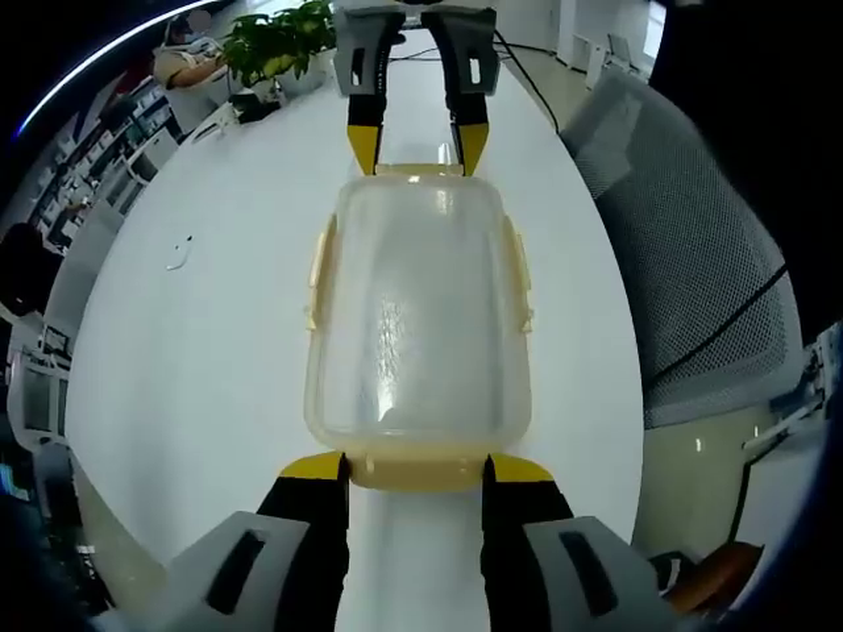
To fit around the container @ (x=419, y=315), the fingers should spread 11 centimetres.
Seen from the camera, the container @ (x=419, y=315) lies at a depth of 13 centimetres.
